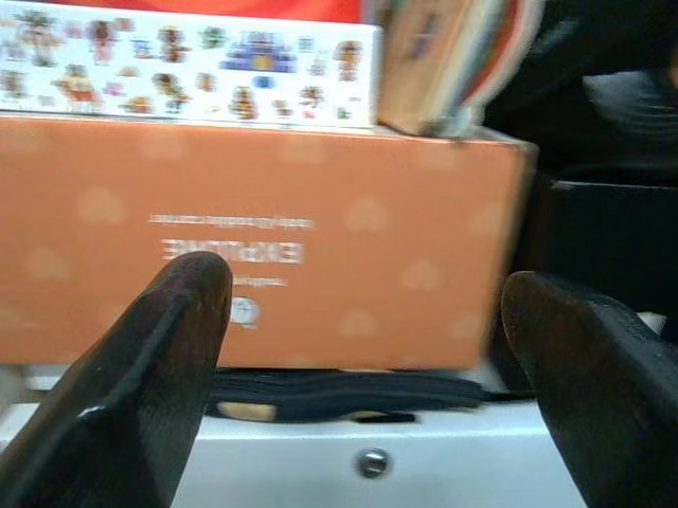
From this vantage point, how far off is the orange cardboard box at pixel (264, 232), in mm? 208 mm
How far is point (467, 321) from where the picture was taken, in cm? 23.0 cm
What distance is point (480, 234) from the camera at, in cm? 21.1 cm
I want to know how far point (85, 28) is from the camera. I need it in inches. 7.7 in
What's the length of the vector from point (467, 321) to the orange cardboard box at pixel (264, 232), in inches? 4.6 in
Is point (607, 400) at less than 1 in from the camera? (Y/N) N
